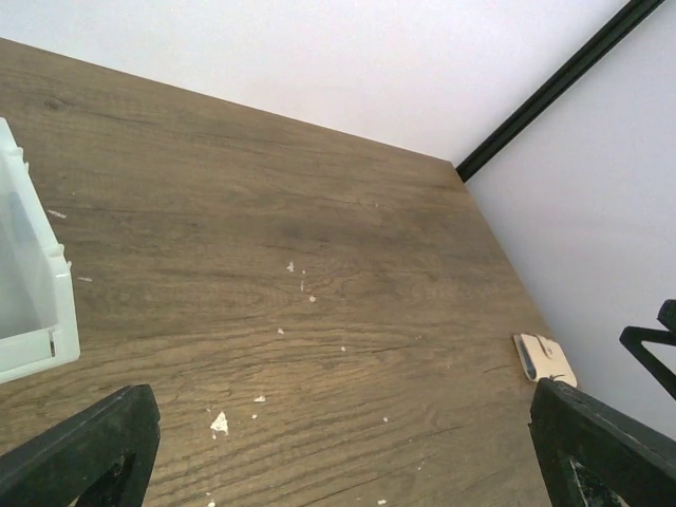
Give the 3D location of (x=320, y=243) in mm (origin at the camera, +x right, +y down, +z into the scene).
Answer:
(-28, -18, 536)

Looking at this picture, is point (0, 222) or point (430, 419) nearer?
point (0, 222)

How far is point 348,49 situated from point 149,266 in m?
0.420

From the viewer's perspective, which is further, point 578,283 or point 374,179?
point 578,283

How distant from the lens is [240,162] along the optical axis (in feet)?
1.770

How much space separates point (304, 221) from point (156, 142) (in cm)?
19.9

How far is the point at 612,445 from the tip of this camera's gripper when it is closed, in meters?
0.052

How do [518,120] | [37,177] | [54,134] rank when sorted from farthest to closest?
[518,120], [54,134], [37,177]

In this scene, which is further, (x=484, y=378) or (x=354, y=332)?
(x=484, y=378)

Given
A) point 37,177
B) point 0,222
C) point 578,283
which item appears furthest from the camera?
point 578,283

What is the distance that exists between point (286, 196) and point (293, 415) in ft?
0.933

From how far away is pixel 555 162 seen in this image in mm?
796

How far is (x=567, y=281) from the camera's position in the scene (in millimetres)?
764

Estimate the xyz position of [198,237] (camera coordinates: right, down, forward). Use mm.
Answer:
(-152, -21, 437)

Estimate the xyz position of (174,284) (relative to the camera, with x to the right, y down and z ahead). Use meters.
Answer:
(-0.159, 0.026, 0.391)

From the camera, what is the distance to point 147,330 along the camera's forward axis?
1.156ft

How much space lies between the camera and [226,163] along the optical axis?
0.525 meters

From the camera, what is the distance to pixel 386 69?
0.651 meters

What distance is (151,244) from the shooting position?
401 mm

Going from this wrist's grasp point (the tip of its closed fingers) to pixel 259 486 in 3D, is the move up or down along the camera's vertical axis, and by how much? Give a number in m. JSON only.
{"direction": "down", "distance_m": 0.150}

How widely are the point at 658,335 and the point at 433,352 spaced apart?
252 millimetres

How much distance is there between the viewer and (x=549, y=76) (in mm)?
787

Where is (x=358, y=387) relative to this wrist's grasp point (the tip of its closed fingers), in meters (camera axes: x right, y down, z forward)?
(0.017, 0.103, 0.344)

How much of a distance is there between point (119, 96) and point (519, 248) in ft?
2.429

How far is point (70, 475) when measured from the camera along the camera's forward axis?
0.066m

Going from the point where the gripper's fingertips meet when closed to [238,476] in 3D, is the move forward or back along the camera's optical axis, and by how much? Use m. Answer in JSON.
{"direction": "forward", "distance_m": 0.231}
